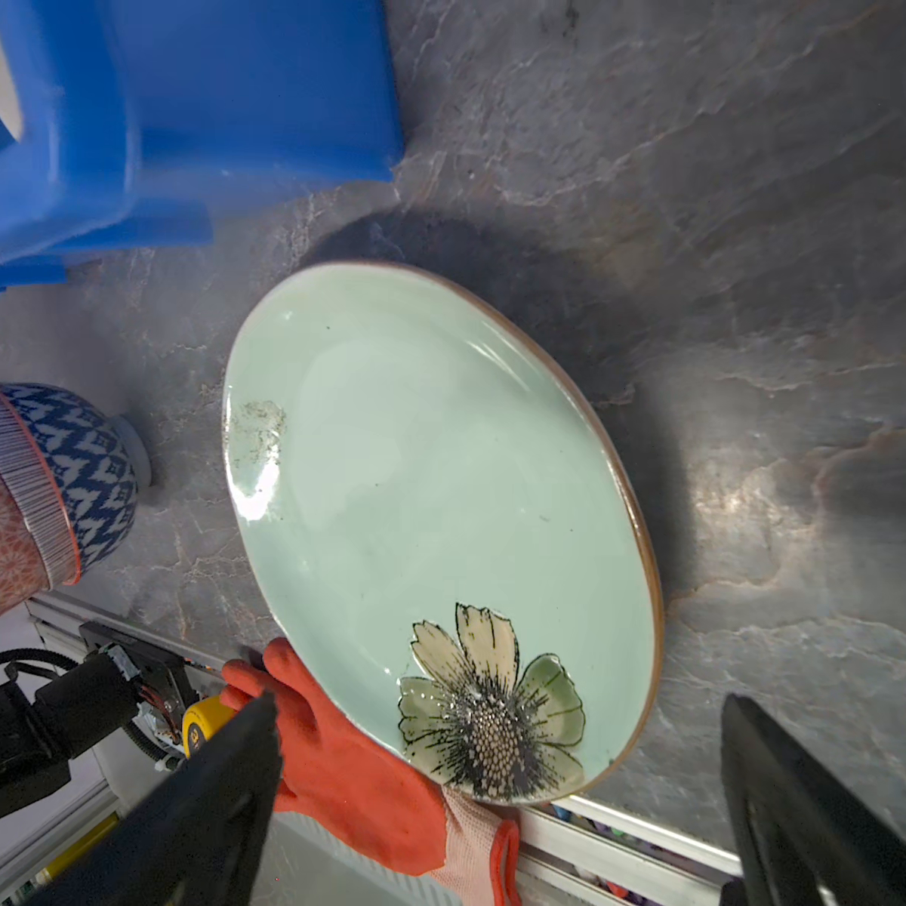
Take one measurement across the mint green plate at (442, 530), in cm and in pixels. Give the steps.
Physical size ≈ 18.5 cm
Edges: (311, 268), (573, 792)
Apparent size = sqrt((573 - 311)^2 + (792 - 268)^2) = 586 px
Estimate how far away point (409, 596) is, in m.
0.212
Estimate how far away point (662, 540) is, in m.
0.153
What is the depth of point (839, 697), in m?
0.139
